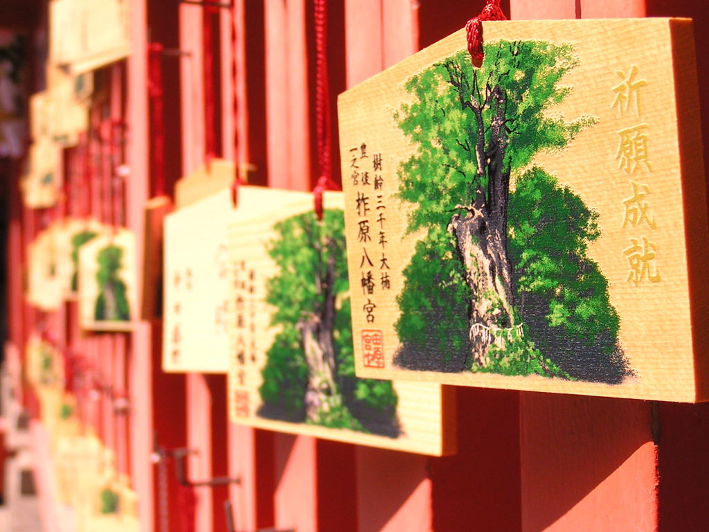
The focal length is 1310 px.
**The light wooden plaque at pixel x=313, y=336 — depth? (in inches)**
The light wooden plaque at pixel x=313, y=336 has a depth from the camera of 17.6 inches.

